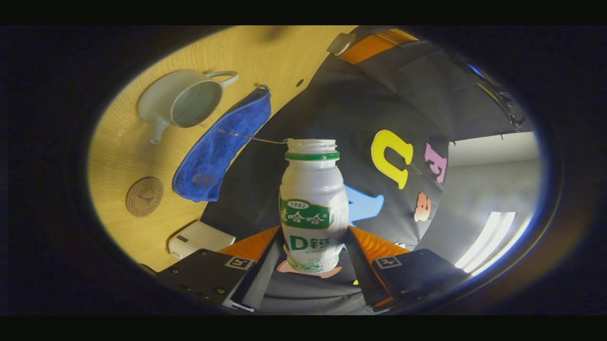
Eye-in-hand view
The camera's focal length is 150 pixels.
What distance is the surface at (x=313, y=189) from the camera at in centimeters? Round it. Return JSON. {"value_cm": 10}
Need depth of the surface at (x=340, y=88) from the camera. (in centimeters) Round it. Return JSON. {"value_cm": 51}
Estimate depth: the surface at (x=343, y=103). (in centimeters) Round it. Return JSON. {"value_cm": 53}
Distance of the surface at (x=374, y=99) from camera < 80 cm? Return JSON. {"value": true}
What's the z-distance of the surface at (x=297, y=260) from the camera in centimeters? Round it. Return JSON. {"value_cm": 12}
